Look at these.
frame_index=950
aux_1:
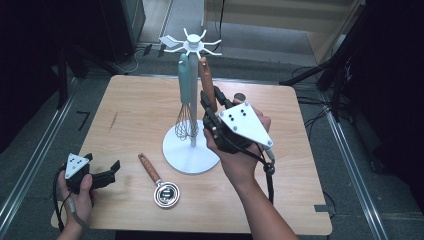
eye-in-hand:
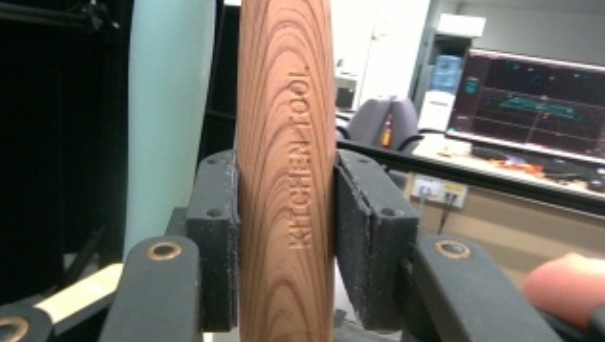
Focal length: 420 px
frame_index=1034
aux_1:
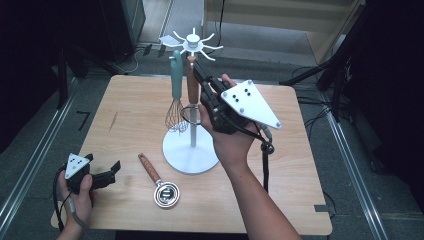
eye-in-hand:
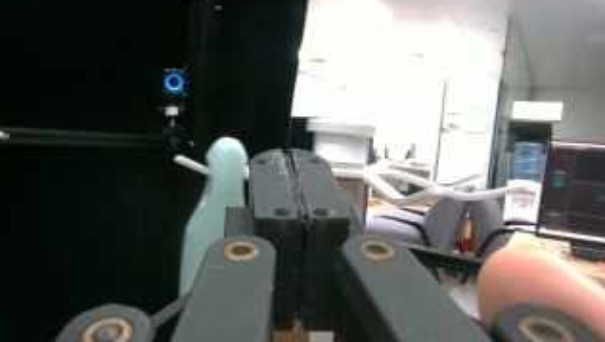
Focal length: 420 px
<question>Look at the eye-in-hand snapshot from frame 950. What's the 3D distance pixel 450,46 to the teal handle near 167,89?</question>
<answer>In the real scene, pixel 450,46 and the teal handle near 167,89 are separated by 4822 millimeters, point to point.</answer>
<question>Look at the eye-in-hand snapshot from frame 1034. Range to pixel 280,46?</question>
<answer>The distance between the lens and pixel 280,46 is 1333 millimeters.</answer>
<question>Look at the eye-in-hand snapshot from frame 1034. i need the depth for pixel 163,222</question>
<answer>The distance from the camera to pixel 163,222 is 1394 millimeters.</answer>
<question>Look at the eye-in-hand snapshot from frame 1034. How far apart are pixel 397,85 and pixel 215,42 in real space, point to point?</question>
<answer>The distance of pixel 397,85 from pixel 215,42 is about 3837 millimeters.</answer>
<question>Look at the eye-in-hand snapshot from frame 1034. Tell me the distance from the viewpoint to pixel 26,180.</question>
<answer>The camera depth at pixel 26,180 is 992 millimeters.</answer>
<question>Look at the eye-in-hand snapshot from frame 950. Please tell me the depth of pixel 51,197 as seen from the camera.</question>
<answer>The photo places pixel 51,197 at a depth of 1265 millimeters.</answer>
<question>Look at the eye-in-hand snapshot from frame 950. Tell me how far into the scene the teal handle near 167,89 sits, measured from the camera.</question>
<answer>The estimated depth of the teal handle near 167,89 from the camera is 125 millimeters.</answer>
